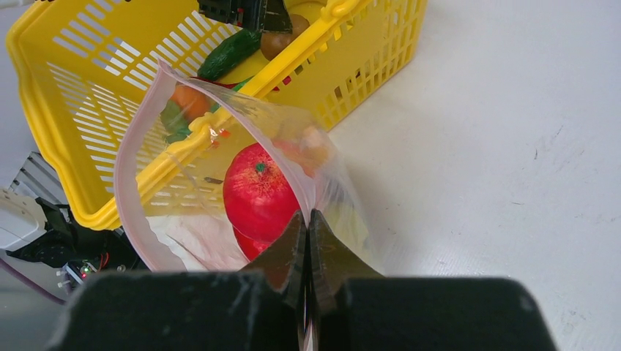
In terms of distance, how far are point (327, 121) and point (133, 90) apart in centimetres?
32.8

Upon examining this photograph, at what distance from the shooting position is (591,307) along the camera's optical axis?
1.158ft

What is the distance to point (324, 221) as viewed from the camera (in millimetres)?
124

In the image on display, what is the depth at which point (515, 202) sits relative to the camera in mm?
400

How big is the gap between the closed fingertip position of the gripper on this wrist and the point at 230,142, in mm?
163

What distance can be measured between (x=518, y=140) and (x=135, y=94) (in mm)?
586

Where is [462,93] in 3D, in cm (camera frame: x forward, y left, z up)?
(45.2, -22.5, 11.7)

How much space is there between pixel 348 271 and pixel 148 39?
21.08 inches

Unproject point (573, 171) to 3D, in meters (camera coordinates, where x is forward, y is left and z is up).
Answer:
(0.388, -0.335, 0.003)

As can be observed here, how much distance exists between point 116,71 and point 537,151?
61.8 cm

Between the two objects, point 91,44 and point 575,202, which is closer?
point 575,202

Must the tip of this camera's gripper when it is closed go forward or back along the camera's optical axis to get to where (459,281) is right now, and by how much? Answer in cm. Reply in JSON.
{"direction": "back", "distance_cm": 11.6}

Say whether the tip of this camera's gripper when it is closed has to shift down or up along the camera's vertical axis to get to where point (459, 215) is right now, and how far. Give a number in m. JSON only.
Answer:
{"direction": "down", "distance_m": 0.036}

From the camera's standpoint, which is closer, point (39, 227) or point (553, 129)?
point (553, 129)

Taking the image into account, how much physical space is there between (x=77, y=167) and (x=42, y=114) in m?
0.085

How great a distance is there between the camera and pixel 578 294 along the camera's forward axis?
1.177 ft

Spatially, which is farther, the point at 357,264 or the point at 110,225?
the point at 110,225

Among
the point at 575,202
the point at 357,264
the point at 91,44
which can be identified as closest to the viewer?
the point at 357,264

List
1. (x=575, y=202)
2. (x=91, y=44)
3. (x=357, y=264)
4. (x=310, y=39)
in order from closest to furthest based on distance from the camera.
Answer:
(x=357, y=264) → (x=310, y=39) → (x=575, y=202) → (x=91, y=44)

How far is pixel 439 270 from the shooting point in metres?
0.406

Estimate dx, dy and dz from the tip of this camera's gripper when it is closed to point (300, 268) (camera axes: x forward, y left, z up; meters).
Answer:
(-0.068, 0.000, -0.006)

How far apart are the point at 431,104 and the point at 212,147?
0.332m

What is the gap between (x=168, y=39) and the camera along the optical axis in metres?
0.510

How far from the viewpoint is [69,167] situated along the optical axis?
0.312 m

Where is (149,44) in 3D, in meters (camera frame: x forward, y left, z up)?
(0.495, 0.244, 0.203)

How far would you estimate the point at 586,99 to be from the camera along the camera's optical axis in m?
0.402

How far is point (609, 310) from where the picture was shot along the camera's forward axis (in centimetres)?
34.7
